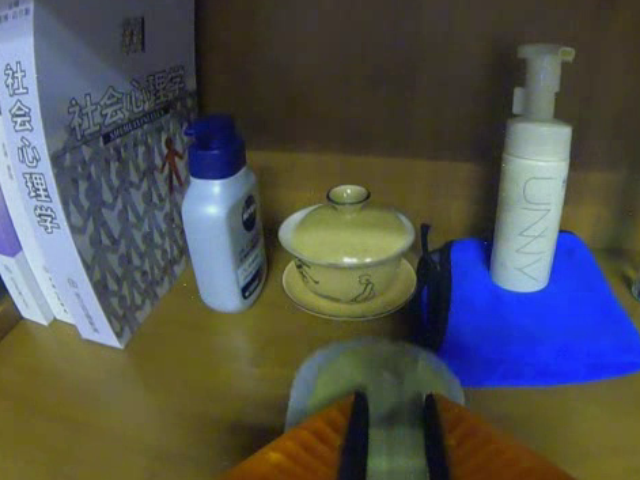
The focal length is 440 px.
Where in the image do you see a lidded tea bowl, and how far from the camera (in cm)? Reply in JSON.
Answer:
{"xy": [348, 235], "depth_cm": 25.5}

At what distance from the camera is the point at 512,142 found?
245mm

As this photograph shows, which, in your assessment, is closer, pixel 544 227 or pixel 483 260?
pixel 544 227

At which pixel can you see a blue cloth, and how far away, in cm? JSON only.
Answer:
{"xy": [540, 324], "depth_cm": 24.0}

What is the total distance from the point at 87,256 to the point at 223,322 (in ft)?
0.332

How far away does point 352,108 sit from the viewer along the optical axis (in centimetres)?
32.2

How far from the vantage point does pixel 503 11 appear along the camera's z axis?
25.9 centimetres

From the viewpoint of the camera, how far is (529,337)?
9.08 inches

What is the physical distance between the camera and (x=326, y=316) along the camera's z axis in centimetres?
27.5

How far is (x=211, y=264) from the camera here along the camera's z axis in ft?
0.870

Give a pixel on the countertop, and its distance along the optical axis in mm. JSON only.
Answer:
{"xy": [84, 412], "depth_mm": 209}

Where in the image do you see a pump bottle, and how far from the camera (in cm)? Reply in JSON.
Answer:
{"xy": [533, 181], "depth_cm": 24.3}

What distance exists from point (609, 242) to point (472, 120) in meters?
0.189

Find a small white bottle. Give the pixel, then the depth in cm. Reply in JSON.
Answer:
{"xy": [224, 229], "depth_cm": 25.3}

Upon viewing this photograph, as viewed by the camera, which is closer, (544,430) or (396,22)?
(544,430)

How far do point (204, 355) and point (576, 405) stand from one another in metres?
0.217

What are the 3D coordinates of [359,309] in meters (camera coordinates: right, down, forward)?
(0.023, 0.049, 0.270)

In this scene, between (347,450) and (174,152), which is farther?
(174,152)

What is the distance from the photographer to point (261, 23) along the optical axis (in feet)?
0.967

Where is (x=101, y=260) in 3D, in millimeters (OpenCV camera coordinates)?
(-128, 15, 238)

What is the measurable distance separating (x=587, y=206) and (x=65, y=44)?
1.311 ft

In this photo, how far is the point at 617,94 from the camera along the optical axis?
0.898 ft
